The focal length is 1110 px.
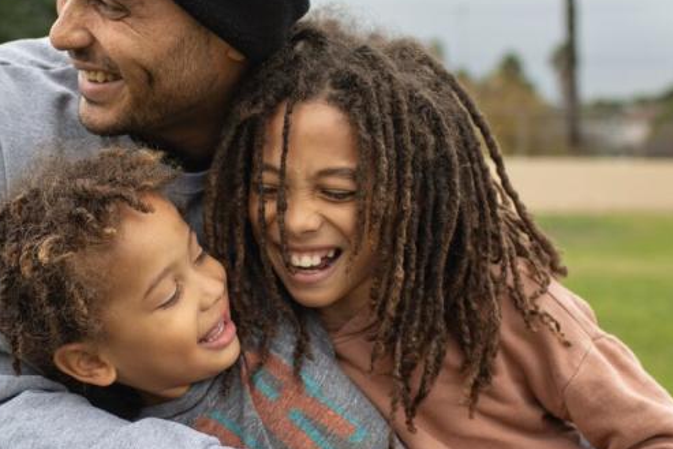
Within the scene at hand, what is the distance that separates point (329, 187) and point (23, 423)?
67cm

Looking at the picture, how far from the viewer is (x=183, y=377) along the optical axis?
6.16 feet

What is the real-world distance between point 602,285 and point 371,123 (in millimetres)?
9536

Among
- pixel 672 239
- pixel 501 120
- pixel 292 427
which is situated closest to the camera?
pixel 292 427

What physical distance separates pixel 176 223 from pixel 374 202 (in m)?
0.35

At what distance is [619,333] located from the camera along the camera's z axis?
26.8 feet

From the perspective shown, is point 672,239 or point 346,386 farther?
point 672,239

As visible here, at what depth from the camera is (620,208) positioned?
24.7 meters

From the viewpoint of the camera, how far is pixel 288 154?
1979 millimetres

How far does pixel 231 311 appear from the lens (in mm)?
2047

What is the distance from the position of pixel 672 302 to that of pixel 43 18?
477 inches

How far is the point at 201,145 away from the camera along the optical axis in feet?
7.49

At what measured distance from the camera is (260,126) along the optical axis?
2040 millimetres

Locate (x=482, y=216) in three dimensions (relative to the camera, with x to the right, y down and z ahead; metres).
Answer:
(0.27, -0.01, 2.08)

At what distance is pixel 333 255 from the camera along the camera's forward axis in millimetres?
2009

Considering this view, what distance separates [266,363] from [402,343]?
25cm

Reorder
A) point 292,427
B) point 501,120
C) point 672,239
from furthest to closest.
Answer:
point 501,120
point 672,239
point 292,427

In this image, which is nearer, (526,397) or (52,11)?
(526,397)

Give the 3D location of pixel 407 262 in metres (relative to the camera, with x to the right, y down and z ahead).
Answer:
(0.13, 0.07, 2.03)

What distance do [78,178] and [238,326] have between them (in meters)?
0.41

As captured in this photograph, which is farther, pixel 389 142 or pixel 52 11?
pixel 52 11

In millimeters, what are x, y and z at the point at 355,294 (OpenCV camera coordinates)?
(35, 132, 2097)

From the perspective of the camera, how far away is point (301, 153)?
6.47 ft
